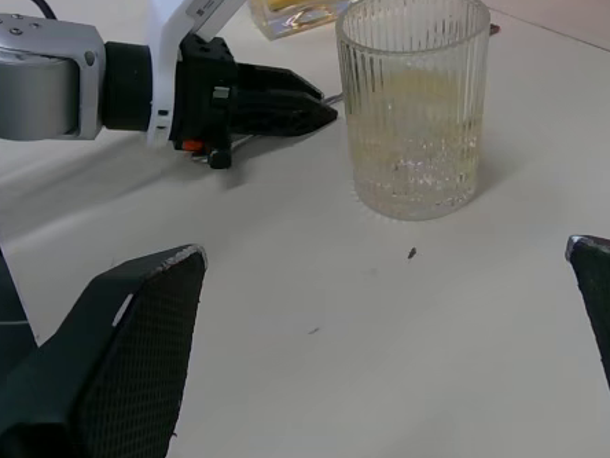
<question>What's the camera's distance to the spot at pixel [37, 245]?</question>
<answer>30 centimeters.</answer>
<question>For this image, determine the depth of the spot at pixel [216, 113].</question>
<answer>31 centimeters.</answer>
<question>What's the distance from my viewpoint to the spot at pixel [412, 190]?</question>
<answer>27 centimeters.</answer>
<question>Could you estimate how far the spot at pixel [459, 147] is from the camera?</question>
<answer>25 centimeters.</answer>
